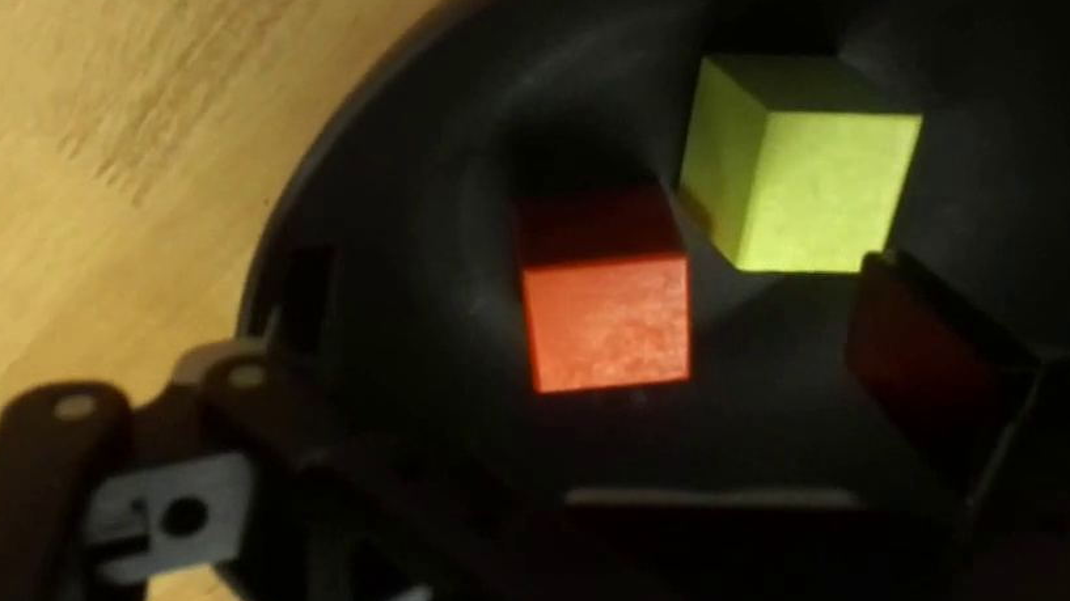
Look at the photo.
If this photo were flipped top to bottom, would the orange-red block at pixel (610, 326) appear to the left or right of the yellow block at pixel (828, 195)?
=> Left
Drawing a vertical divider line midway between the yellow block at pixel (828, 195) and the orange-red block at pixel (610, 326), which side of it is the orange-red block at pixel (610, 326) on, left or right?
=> Left
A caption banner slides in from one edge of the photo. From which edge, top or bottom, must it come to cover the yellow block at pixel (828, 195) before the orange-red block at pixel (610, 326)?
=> Top
